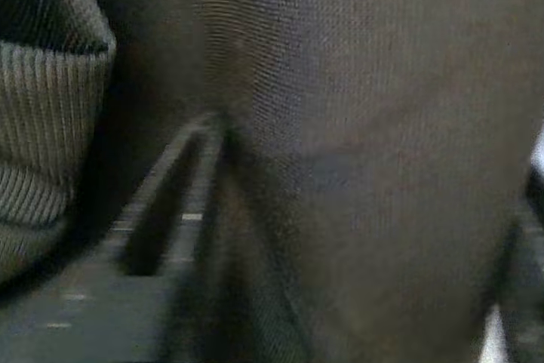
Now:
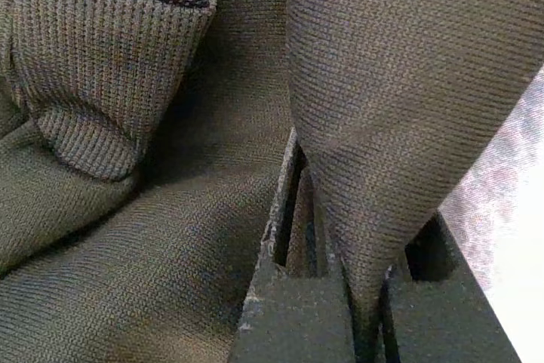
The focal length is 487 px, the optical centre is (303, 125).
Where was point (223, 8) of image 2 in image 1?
[121, 55]
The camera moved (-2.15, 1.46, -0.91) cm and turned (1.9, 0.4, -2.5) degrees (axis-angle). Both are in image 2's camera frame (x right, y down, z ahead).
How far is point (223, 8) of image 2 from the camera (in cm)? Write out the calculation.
Same point in image 1: (121, 55)
Lens distortion: small
Without the rotation = (121, 55) rotated by (-1.9, -0.4, 2.5) degrees = (121, 63)
Parallax in x = 121 - 223 = -102 px
Pixels from centre = 121 - 303 = -182 px
Depth = (focal length * move right - pixels from centre * move ahead) / parallax = (487 * (-2.15) - (-182) * (-0.91)) / (-102) = (-1047.05 - 165.62) / (-102) = -1212.67 / (-102) = 11.9 cm
